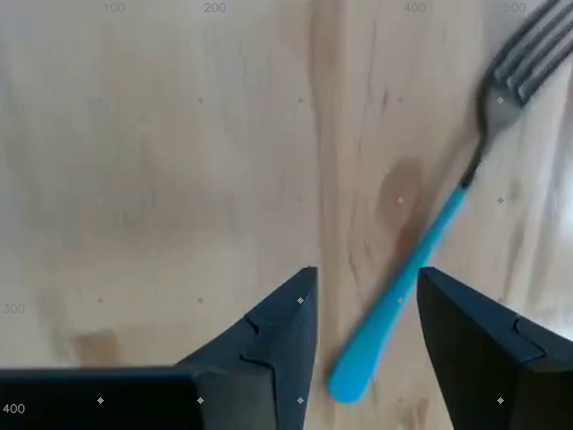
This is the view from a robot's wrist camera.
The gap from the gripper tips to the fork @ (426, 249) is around 4.0 centimeters.
